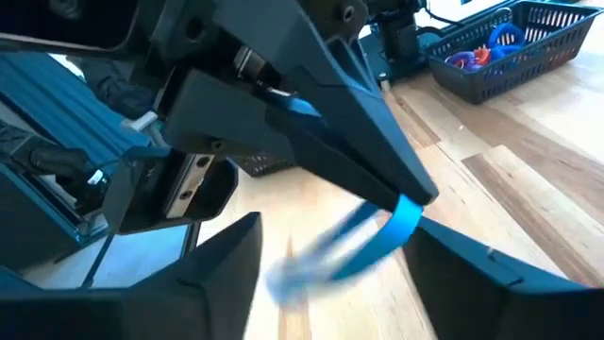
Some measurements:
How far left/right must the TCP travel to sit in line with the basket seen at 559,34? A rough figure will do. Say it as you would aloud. right by ten inches
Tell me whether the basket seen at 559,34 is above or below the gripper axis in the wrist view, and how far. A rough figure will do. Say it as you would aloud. up by three inches
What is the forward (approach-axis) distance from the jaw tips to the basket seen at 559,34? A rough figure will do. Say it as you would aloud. ten inches
